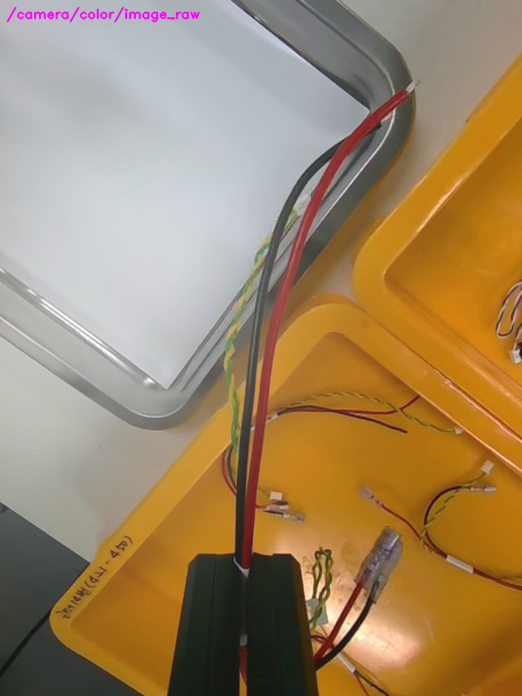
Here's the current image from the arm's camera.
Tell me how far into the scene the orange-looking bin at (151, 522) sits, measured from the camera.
0.274 metres
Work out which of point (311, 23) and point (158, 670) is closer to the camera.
point (311, 23)
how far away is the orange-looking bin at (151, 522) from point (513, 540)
0.257 metres
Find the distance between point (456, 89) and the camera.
0.252 metres
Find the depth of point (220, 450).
0.255 metres
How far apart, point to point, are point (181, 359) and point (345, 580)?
0.214 metres
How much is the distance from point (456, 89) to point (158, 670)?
0.426 metres
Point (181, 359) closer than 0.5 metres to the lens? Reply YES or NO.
YES
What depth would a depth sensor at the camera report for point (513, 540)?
0.332 metres
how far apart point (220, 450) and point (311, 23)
0.226 metres
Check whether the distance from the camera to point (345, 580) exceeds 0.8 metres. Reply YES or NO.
NO
